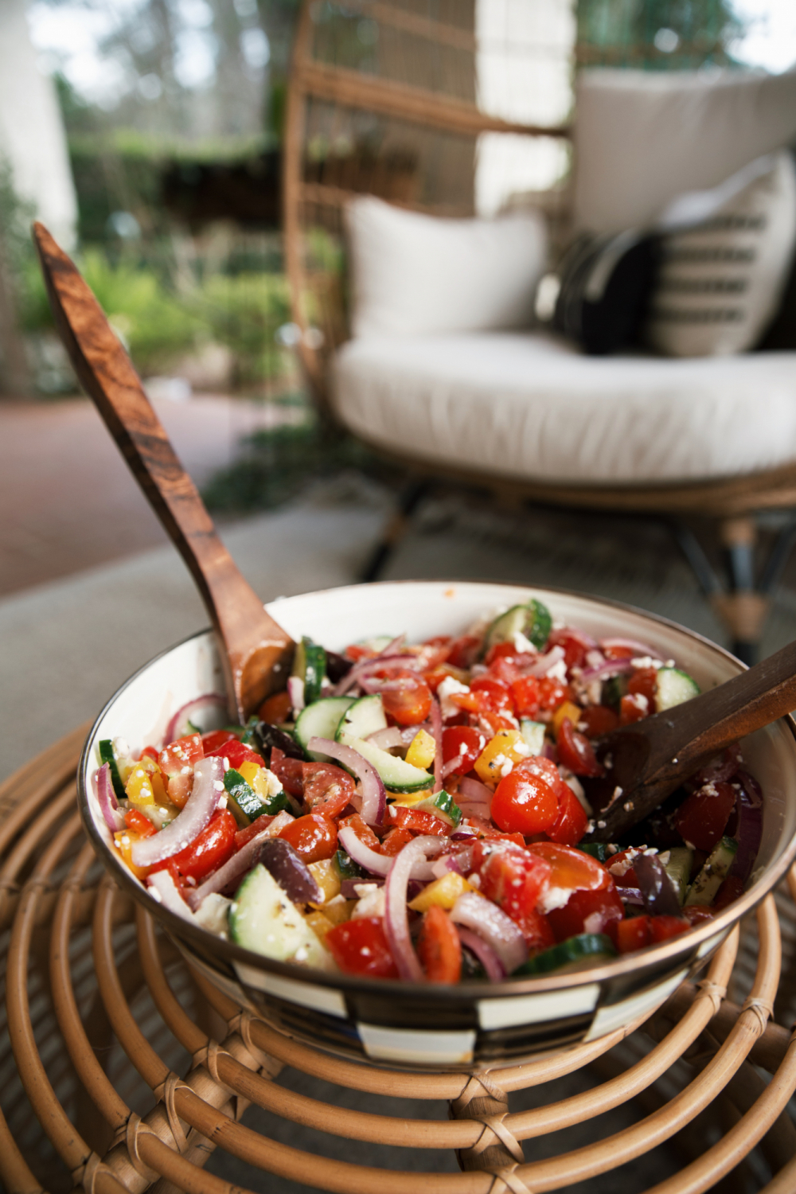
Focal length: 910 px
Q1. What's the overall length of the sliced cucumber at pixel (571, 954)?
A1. about 3.9 centimeters

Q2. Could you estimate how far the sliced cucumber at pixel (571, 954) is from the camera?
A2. about 34.7 centimeters

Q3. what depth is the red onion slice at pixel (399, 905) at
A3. about 37.6 centimeters

